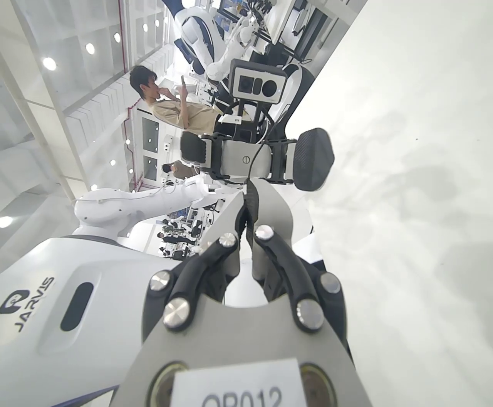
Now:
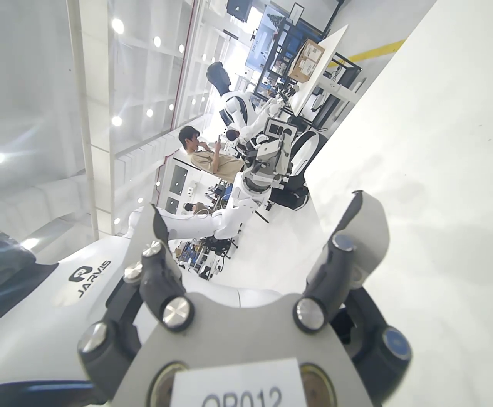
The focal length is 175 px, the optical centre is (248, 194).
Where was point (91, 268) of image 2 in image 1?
[27, 292]
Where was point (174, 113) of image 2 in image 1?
[123, 46]
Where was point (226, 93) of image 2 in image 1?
[180, 12]
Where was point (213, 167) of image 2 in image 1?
[182, 121]
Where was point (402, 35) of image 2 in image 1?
out of view
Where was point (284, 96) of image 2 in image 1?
[258, 14]
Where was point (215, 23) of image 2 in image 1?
out of view
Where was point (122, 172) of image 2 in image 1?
[80, 133]
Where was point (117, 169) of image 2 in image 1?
[72, 129]
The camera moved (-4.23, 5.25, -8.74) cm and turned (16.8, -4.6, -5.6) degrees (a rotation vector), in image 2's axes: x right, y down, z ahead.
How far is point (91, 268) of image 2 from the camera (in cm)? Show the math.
Same point in image 1: (27, 292)
Lens distortion: too large to triangulate
Depth by eye ≈ 34.2 cm
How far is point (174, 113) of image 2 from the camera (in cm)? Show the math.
Same point in image 1: (123, 46)
Lens distortion: small
Corrected for the turn = (123, 46) rotated by (-16.8, 4.6, 5.6) degrees = (171, 114)
Shift in x = 171 - 174 = -3 px, too small to triangulate
Depth by eye ≈ 541.2 cm
